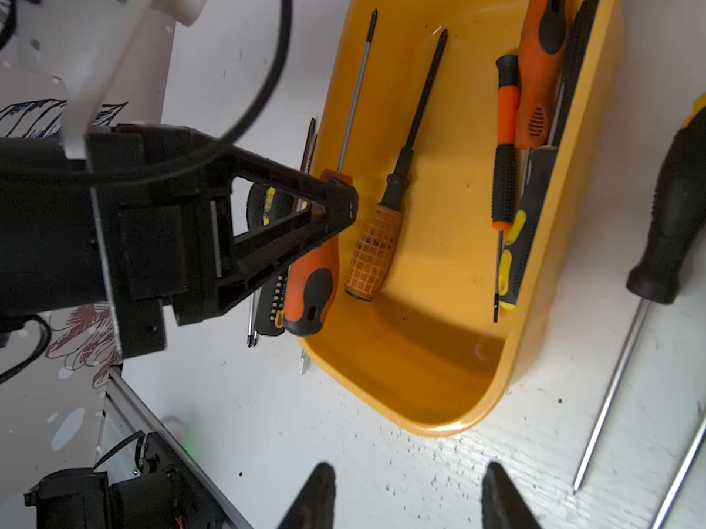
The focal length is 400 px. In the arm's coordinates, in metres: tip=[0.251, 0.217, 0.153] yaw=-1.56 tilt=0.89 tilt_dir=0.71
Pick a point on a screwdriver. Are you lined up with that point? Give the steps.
Screwdriver: pixel (310, 290)
Where the gripper would land if lowered vertically: (572, 403)
Error right in the picture ≈ -0.104 m
Error up in the picture ≈ 0.053 m
Picture right, in the arm's axes = (cos(yaw), sin(yaw)) = (cos(-1.56), sin(-1.56)) = (0.011, -1.000)
Picture up, in the arm's axes = (-sin(yaw), cos(yaw)) = (1.000, 0.011)
Move = error right × picture right + error up × picture up = -0.104 × (0.011, -1.000) + 0.053 × (1.000, 0.011) = (0.052, 0.105) m
New position = tip + move = (0.251, 0.217) + (0.052, 0.105) = (0.303, 0.322) m
Distance to move = √(0.052² + 0.105²) = 0.117 m
Lined up (within 0.02 m)? 0.117 ≥ 0.02, so no
